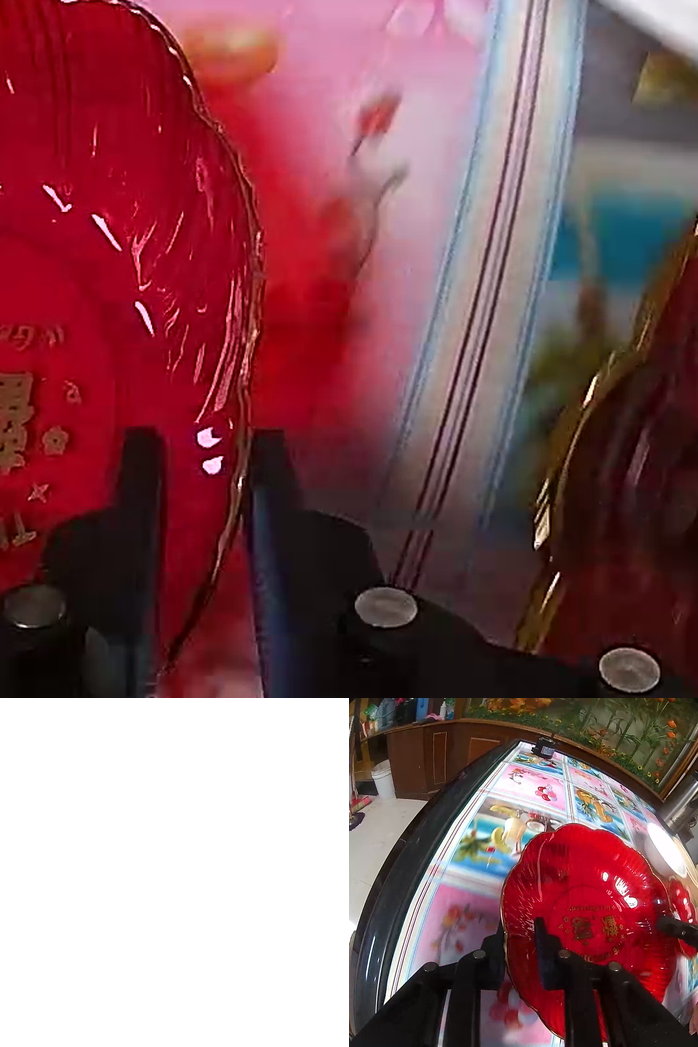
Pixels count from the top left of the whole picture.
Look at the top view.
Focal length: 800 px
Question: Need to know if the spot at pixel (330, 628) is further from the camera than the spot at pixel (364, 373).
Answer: No.

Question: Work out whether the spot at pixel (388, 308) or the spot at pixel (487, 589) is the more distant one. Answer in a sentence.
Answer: My answer is the spot at pixel (388, 308).

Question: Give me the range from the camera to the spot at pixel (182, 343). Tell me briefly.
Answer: Close to 6.5 inches.

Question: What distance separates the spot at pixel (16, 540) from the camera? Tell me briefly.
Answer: Estimated at 6.3 inches.

